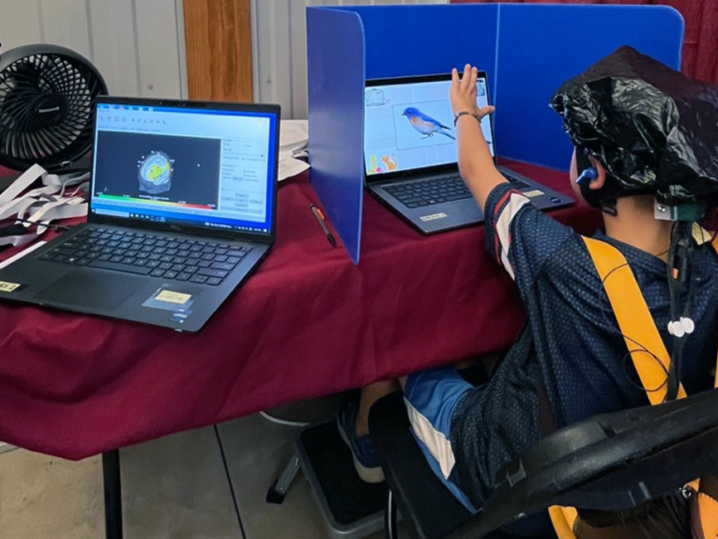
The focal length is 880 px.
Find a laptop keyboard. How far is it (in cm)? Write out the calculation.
Pixel: (148, 254)
Edge pixels: (39, 257), (240, 261)
Size in pixels = √((240 − 39)² + (261 − 257)²) = 201 px
Physical size ≈ 29.3 cm
Depth = focal length × physical size / size in pixels = 880 × 29.3 / 201 = 128.3 cm
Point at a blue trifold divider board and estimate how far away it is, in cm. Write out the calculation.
Pixel: (457, 43)
Edge pixels: (311, 112), (681, 19)
Size in pixels = √((681 − 311)² + (112 − 19)²) = 382 px
Physical size ≈ 73.7 cm
Depth = focal length × physical size / size in pixels = 880 × 73.7 / 382 = 169.8 cm
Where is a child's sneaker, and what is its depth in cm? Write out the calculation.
Pixel: (358, 442)
Edge pixels: (342, 400), (374, 482)
Size in pixels = √((374 − 342)² + (482 − 400)²) = 88 px
Physical size ≈ 16.1 cm
Depth = focal length × physical size / size in pixels = 880 × 16.1 / 88 = 161.0 cm
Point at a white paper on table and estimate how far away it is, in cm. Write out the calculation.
Pixel: (292, 148)
Edge pixels: (288, 178), (296, 119)
Size in pixels = √((296 − 288)² + (178 − 119)²) = 60 px
Physical size ≈ 12.0 cm
Depth = focal length × physical size / size in pixels = 880 × 12.0 / 60 = 176.0 cm
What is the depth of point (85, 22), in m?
1.806
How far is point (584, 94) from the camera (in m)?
1.199
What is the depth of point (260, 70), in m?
2.014
